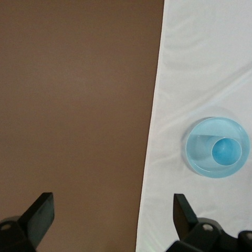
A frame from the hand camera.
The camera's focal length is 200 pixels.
Edge to edge, how wide is the cup at (226, 151)?
=> Approximately 7.4 inches.
